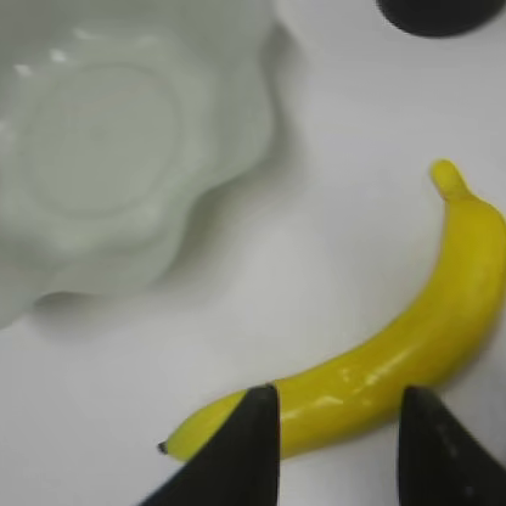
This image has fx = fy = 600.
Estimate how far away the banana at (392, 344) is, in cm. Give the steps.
Physical size ≈ 13.3 cm
Edges: (317, 448), (493, 206)
Size in the image = √((493 − 317)² + (448 − 206)²) = 299 px
Depth = focal length × physical size ÷ size in the image = 600 × 13.3 ÷ 299 = 26.7 cm
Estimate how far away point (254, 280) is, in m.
0.296
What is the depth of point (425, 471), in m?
0.094
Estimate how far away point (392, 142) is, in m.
0.304
